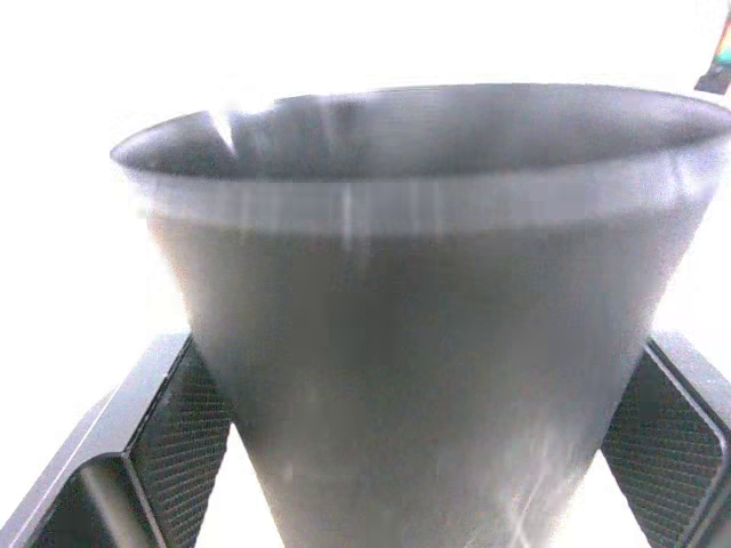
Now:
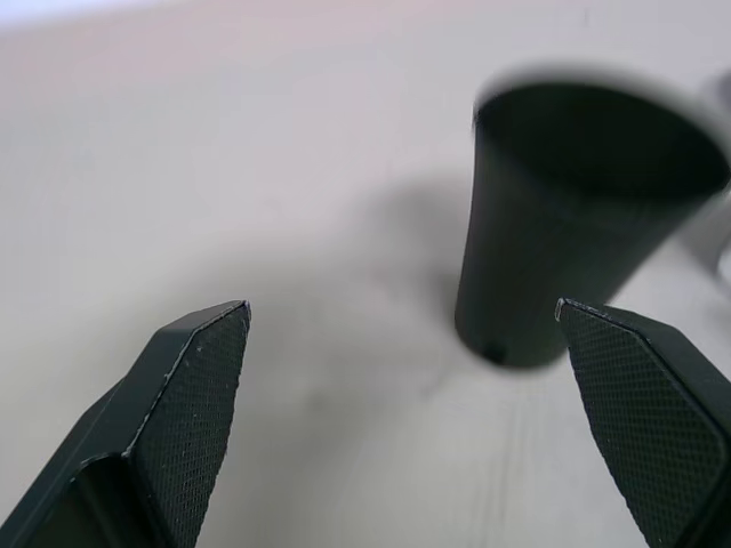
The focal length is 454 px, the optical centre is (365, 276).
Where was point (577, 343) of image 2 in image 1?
on the gripper
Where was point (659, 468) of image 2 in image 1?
on the gripper
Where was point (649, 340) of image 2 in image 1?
on the gripper
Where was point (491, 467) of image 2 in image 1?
out of view
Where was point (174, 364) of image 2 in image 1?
on the gripper
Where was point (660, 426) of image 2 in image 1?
on the gripper
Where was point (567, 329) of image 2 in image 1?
on the gripper
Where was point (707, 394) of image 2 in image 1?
on the gripper
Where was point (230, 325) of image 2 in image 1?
on the gripper
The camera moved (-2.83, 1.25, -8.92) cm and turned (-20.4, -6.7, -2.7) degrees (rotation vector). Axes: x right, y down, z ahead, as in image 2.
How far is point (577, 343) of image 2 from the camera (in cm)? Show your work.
Match in image 1: it moves with the camera, so can't triangulate
Estimated depth ≈ 9.5 cm
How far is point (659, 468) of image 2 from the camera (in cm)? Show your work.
Match in image 1: it moves with the camera, so can't triangulate
Estimated depth ≈ 6.8 cm
